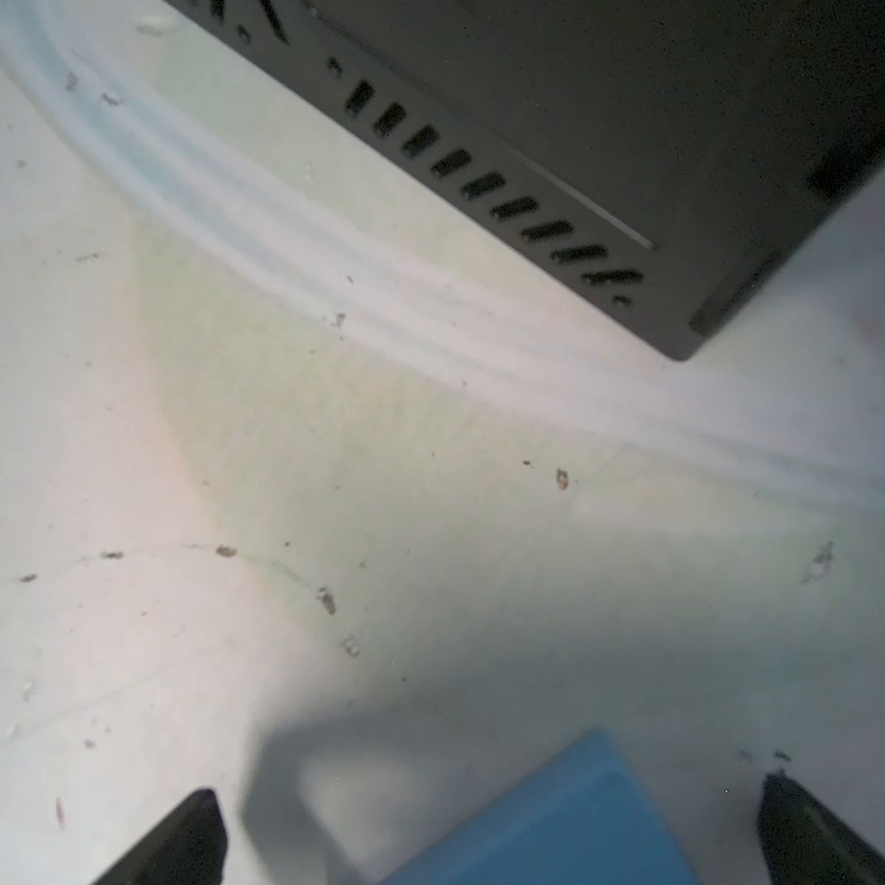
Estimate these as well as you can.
1. From the wrist camera view, how far is the light blue block at (560, 882) from the fingertips?
1.4 cm.
